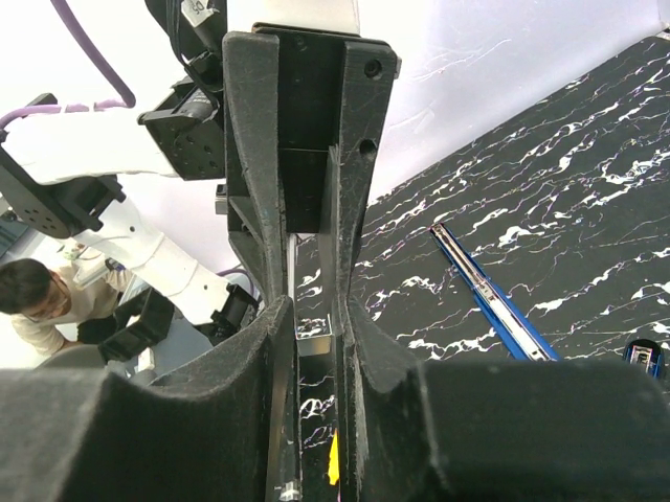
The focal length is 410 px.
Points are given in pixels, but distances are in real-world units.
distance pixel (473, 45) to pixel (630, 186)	35 cm
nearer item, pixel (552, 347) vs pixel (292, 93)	pixel (292, 93)
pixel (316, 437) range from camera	52 cm
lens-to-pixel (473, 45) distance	68 cm
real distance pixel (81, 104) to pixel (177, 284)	24 cm
